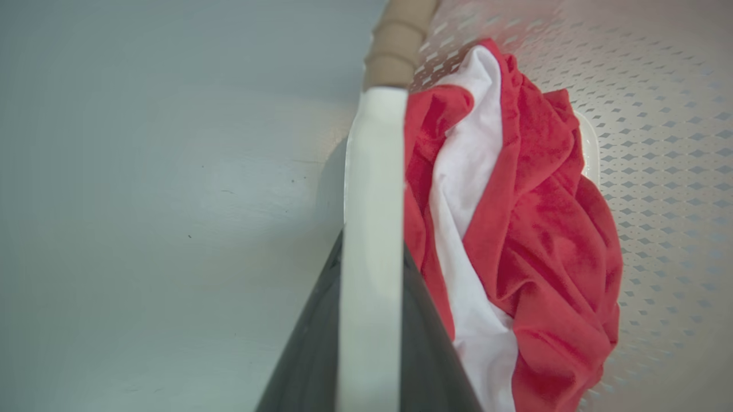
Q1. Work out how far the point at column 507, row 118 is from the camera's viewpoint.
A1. 5.8 in

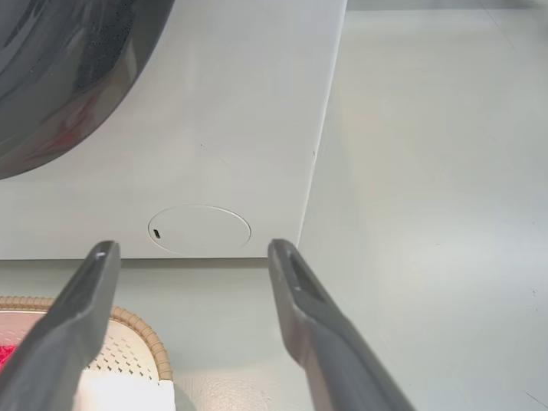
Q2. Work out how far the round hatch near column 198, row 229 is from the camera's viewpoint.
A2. 16.9 in

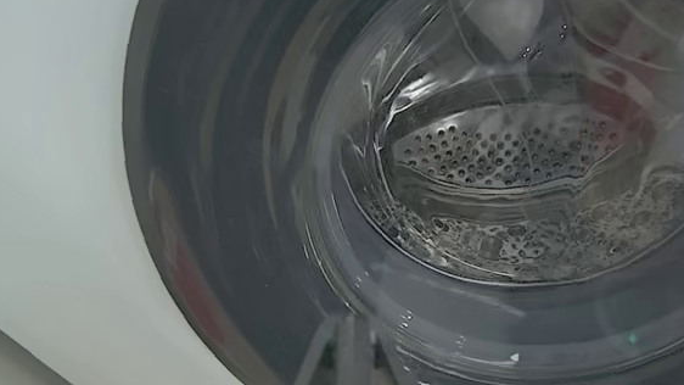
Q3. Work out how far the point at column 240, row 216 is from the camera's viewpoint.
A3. 15.1 in

